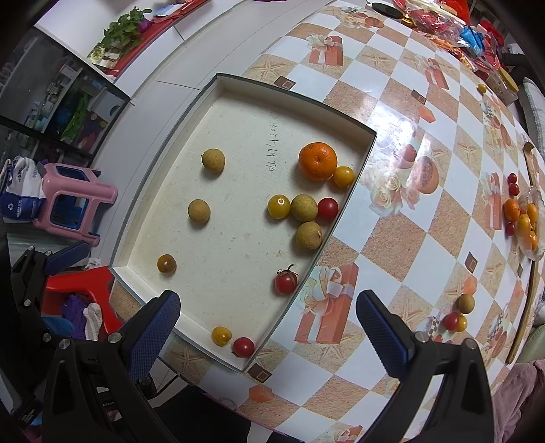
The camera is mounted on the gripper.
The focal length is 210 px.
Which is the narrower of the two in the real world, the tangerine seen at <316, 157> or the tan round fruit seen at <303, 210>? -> The tan round fruit
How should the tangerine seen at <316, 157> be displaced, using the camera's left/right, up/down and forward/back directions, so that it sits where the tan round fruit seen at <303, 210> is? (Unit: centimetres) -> Left by 1.3 centimeters, down by 4.9 centimeters and forward by 1.0 centimeters
